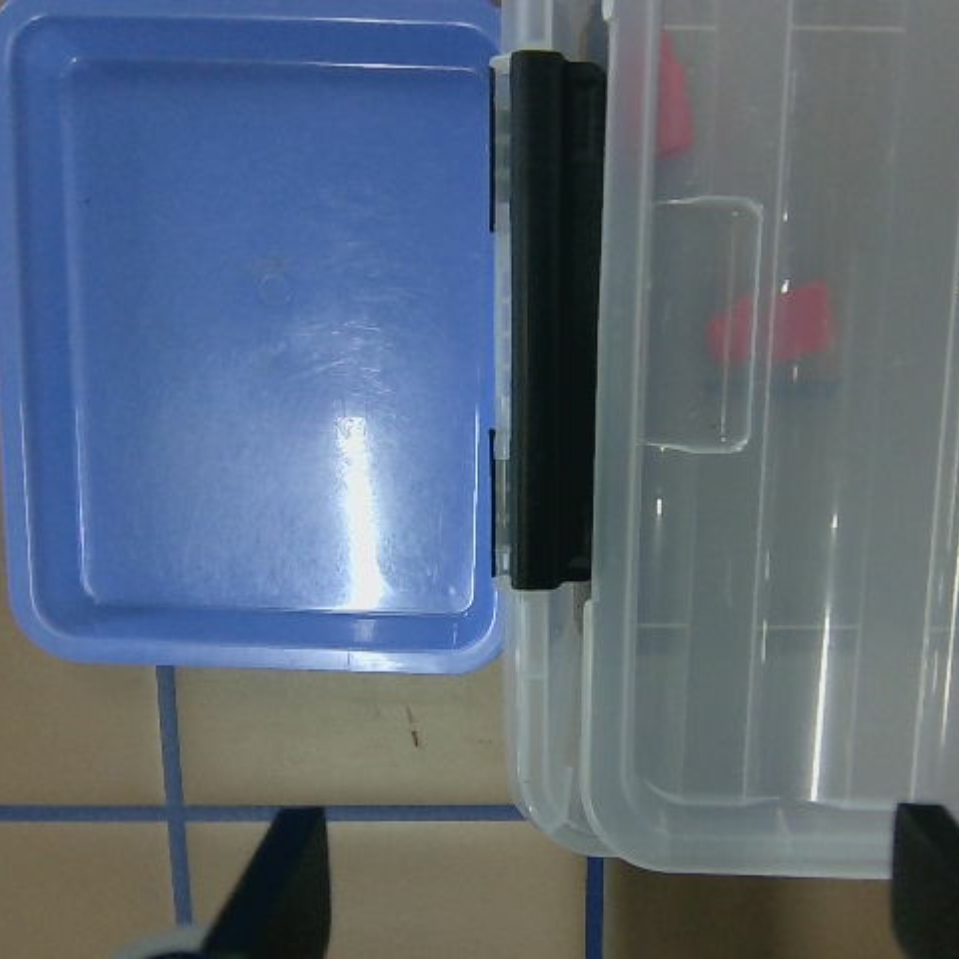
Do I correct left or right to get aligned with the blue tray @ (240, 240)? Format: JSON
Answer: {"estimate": "left"}
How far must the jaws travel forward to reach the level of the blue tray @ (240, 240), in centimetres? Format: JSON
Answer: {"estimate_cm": 33.3}
